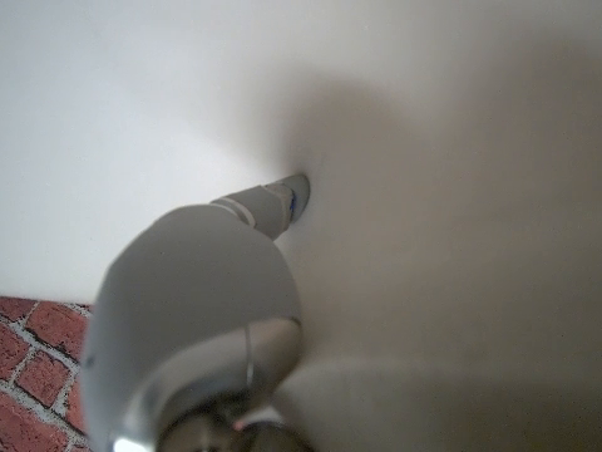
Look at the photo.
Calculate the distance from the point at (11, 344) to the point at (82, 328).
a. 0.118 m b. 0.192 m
a

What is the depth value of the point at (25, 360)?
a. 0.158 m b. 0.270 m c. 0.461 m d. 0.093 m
c

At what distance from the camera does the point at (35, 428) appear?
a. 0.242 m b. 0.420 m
b

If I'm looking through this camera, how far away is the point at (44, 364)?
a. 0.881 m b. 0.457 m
b

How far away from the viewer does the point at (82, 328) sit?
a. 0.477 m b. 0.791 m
a

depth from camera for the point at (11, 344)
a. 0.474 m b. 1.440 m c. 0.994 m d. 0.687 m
a

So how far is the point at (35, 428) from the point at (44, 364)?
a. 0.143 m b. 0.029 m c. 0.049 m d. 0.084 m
d

